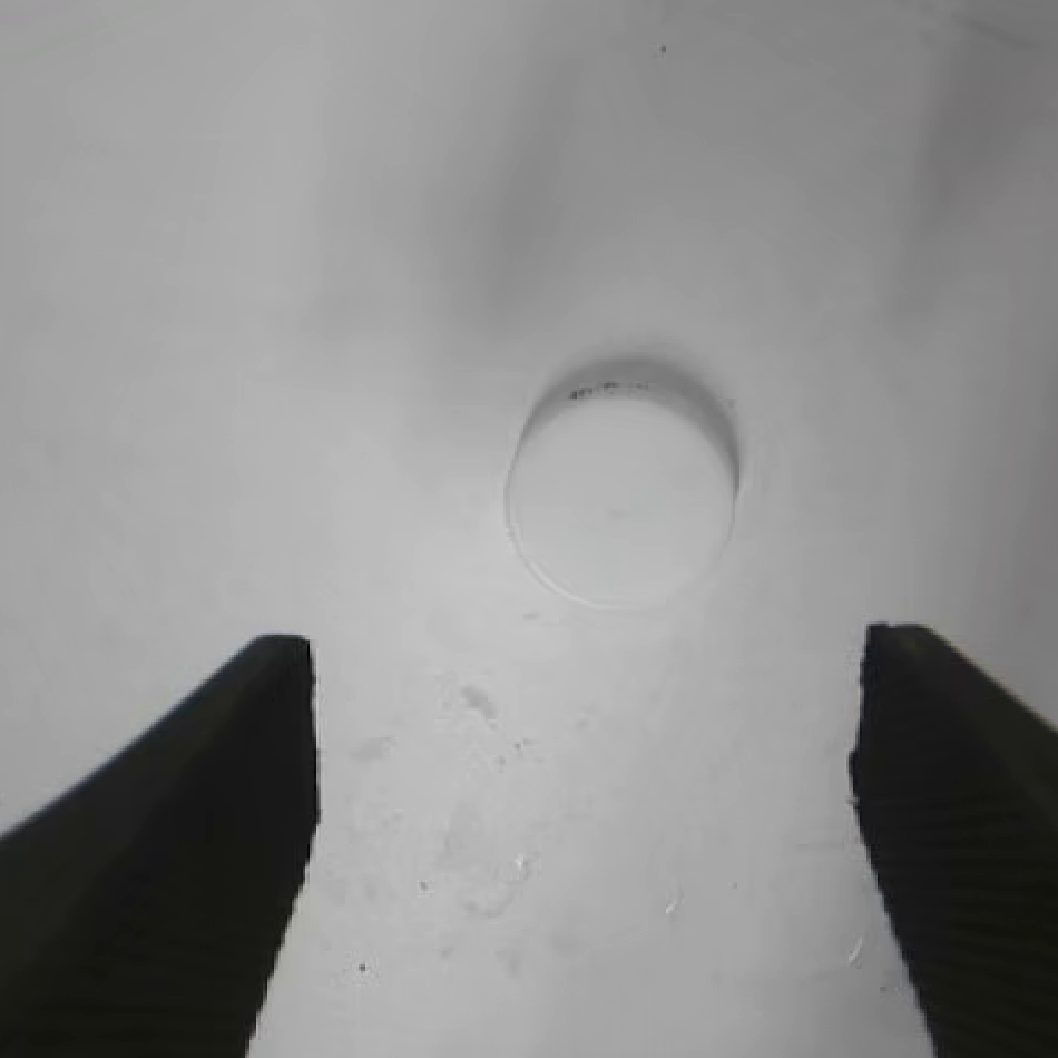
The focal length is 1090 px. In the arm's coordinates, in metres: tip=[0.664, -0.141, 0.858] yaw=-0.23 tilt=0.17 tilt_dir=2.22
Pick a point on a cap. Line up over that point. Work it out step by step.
Cap: pixel (622, 493)
Spot straight below the gripper: (638, 488)
Gap right in the picture ~ -0.003 m
Gap up in the picture ~ -0.002 m
Picture right, in the arm's axes = (cos(yaw), sin(yaw)) = (cos(-0.23), sin(-0.23)) = (0.974, -0.228)
Picture up, in the arm's axes = (-sin(yaw), cos(yaw)) = (0.228, 0.974)
Move = gap right * picture right + gap up * picture up = -0.003 * (0.974, -0.228) + (-0.002) * (0.228, 0.974) = (-0.003, -0.001) m
Goal = tip + move = (0.664, -0.141) + (-0.003, -0.001) = (0.661, -0.142) m
Length of the move = sqrt((-0.003)**2 + (-0.001)**2) = 0.003 m
Already lined up (within 0.02 m)? 0.003 < 0.02, so yes
